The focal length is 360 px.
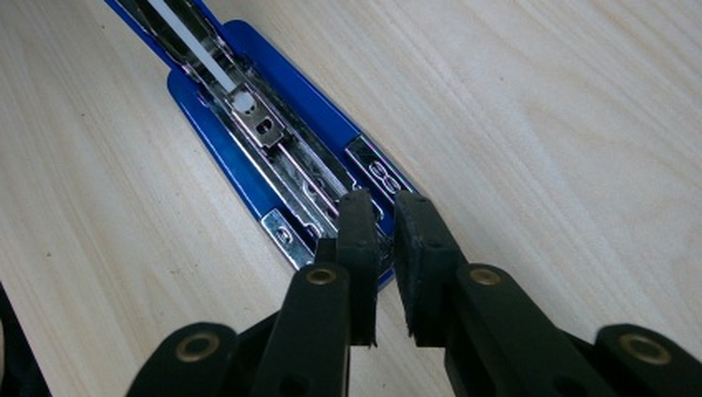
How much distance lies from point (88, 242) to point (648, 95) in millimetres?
250

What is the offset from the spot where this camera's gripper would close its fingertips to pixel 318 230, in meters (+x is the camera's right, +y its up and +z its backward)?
(-0.021, -0.006, -0.027)

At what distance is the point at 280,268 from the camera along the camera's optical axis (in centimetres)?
15.2

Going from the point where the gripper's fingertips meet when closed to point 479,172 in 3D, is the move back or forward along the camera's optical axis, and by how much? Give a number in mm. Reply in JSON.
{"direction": "forward", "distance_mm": 34}

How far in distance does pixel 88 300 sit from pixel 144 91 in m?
0.102

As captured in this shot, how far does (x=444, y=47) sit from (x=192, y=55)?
105 millimetres

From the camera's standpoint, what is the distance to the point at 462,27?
0.516ft

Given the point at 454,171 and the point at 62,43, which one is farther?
the point at 62,43

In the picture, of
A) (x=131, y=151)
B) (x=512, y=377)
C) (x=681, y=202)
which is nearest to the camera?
(x=512, y=377)

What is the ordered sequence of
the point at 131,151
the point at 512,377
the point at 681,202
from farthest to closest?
the point at 131,151 → the point at 681,202 → the point at 512,377

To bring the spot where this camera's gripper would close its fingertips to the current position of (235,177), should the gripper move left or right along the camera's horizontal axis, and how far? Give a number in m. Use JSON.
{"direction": "left", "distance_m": 0.056}

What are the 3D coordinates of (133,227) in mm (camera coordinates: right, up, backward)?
(-100, -14, -165)

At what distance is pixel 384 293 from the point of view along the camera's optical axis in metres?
0.143

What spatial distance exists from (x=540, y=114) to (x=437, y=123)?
0.135 ft

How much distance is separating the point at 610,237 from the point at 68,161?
0.243 metres

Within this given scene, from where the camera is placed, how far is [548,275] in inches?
5.40

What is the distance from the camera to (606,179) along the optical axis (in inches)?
5.48

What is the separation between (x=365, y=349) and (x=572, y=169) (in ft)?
0.357

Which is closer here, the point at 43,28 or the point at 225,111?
the point at 225,111

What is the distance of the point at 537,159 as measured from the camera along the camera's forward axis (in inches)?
5.68

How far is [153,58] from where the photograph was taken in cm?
17.8

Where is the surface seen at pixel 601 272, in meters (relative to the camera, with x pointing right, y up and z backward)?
(0.095, -0.028, -0.135)

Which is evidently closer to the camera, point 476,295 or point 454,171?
point 476,295

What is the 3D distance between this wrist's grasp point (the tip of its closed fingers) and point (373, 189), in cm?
2.7

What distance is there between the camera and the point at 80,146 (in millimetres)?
176

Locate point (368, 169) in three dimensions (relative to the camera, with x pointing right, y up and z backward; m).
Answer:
(0.007, 0.011, -0.138)

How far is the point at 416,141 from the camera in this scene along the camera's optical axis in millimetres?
152
